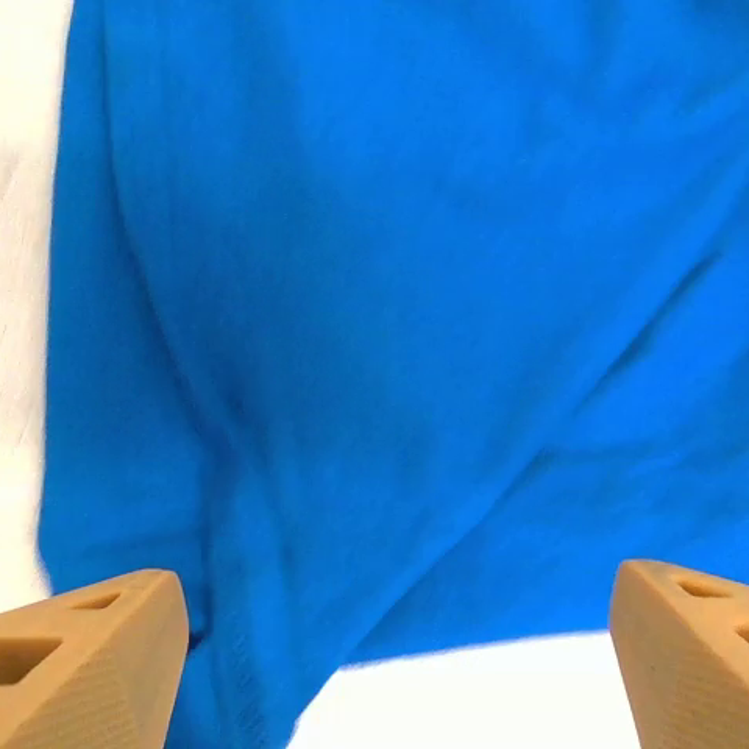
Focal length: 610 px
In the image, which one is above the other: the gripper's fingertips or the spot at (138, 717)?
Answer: The gripper's fingertips
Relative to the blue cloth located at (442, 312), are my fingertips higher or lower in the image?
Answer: Lower
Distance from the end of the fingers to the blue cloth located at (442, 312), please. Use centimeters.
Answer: Approx. 13.2cm
